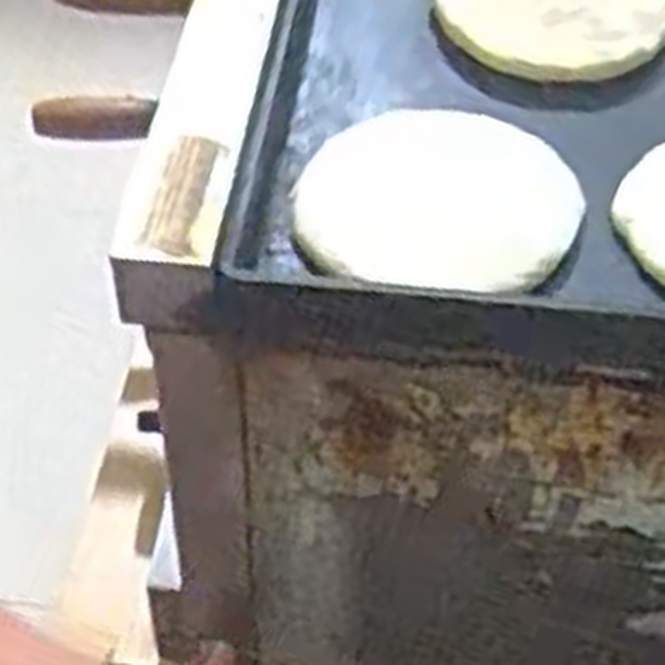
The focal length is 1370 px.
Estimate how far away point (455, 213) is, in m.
0.619
